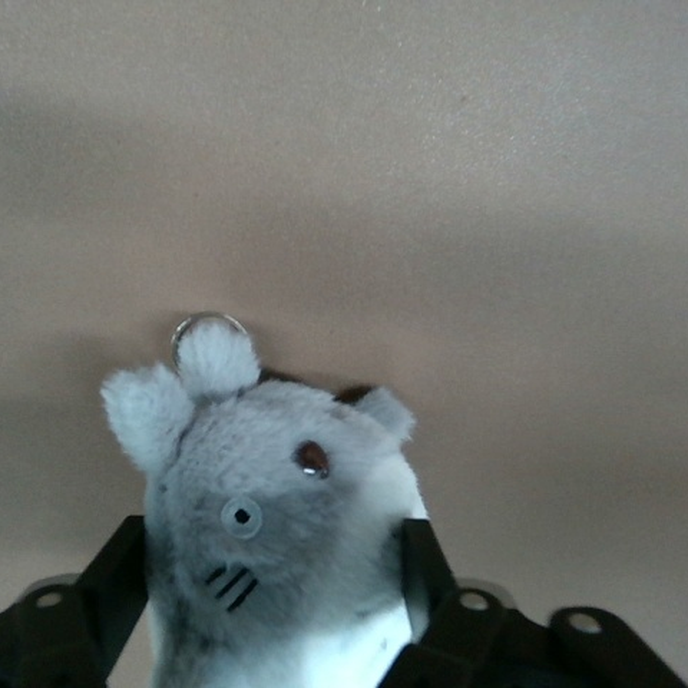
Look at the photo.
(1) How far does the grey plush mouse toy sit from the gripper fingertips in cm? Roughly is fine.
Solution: 4
